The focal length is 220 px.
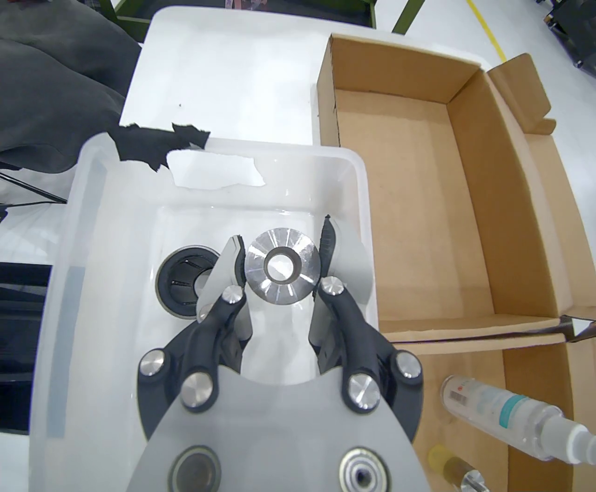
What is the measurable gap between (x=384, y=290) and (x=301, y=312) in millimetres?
94

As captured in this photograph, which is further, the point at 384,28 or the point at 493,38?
the point at 493,38

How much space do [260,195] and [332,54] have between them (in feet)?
0.65

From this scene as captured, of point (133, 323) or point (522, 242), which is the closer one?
point (133, 323)

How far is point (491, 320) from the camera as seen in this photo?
208mm

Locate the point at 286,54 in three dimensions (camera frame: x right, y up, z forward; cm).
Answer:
(-1.0, 26.5, 31.5)

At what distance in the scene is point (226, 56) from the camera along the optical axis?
0.30 meters

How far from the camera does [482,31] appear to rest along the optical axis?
1.57 meters

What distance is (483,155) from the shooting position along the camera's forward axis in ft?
0.89

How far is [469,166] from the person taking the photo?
0.29 meters

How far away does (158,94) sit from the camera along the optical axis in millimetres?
271

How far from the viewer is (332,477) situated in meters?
0.04

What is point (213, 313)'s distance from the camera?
81 millimetres

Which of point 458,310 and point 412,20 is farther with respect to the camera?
point 412,20

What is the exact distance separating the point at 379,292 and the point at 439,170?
189 millimetres

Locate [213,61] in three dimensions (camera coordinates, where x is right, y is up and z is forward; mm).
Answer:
(-110, 240, 295)

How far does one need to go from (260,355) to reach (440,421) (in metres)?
0.20

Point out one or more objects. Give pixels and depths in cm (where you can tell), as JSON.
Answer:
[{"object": "black bearing", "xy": [179, 284], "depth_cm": 16.6}, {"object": "clear bin", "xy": [89, 280]}, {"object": "silver ring", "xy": [284, 288]}]
